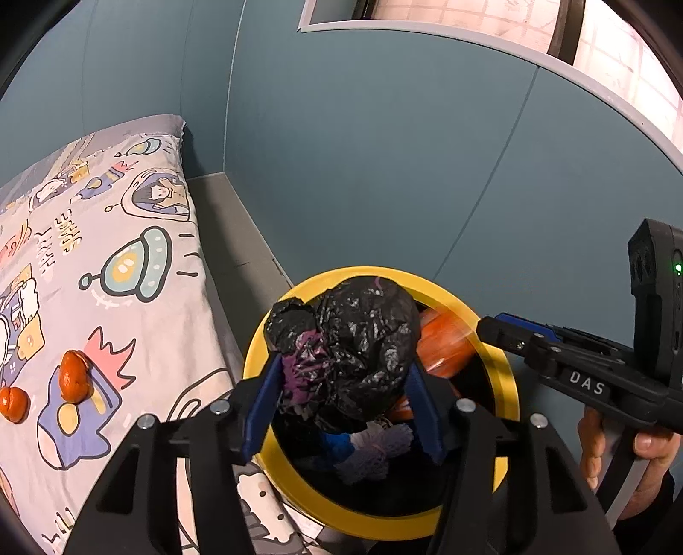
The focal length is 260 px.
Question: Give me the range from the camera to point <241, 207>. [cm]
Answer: 123.7

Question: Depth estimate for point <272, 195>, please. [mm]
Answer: 907

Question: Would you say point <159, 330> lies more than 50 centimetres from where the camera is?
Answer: No

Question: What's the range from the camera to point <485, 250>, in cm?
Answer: 33.9

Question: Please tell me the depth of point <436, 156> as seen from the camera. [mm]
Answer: 353

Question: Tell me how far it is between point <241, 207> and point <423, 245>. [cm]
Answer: 109.3

